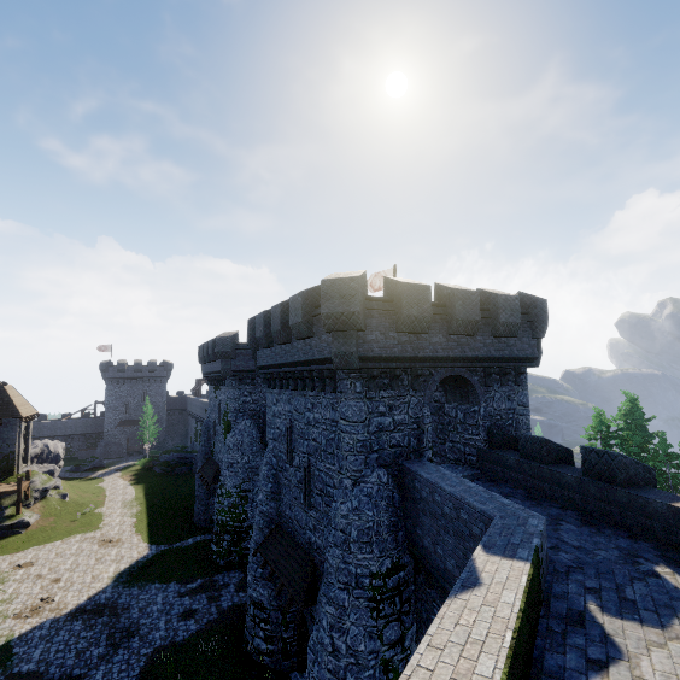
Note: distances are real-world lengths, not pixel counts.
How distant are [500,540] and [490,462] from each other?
351 inches

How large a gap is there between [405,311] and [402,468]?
5771mm

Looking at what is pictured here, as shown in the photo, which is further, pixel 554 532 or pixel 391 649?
pixel 391 649

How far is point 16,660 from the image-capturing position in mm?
19091

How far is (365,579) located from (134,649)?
15850mm

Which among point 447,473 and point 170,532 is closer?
point 447,473

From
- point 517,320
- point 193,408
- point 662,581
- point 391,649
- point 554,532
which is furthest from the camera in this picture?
point 193,408

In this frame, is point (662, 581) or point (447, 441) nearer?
point (662, 581)

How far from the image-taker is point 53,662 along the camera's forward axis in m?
19.0

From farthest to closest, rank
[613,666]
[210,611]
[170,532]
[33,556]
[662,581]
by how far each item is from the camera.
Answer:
[170,532], [33,556], [210,611], [662,581], [613,666]

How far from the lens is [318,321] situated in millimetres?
14769

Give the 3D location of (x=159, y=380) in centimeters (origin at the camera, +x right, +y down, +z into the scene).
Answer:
(-3439, 783, 7518)

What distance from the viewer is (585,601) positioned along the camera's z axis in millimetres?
6983

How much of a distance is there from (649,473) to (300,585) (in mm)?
12544

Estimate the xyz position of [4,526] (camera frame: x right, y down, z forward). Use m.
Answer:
(-27.95, 15.59, 33.15)

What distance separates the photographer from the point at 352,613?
40.6ft

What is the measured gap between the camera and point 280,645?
18.5 meters

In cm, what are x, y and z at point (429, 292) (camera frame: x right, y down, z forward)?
(341, -177, 1440)

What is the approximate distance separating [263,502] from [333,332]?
1176 cm

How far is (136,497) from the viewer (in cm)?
4525

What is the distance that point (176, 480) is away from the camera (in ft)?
173

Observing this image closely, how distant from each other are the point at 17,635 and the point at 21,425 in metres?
25.6

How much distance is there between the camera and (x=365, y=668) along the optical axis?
11819 millimetres
